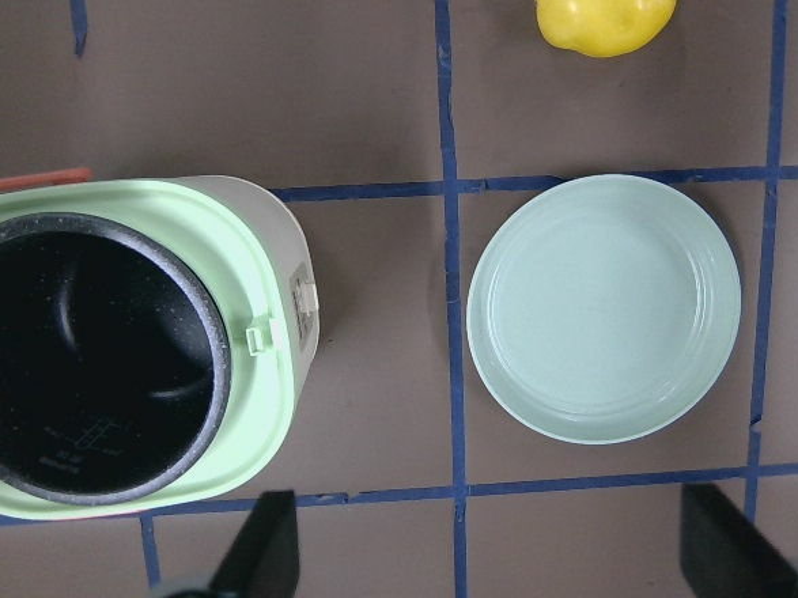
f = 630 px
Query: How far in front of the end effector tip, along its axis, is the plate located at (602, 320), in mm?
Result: 310 mm
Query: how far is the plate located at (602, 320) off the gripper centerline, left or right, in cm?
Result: 11.0 cm right
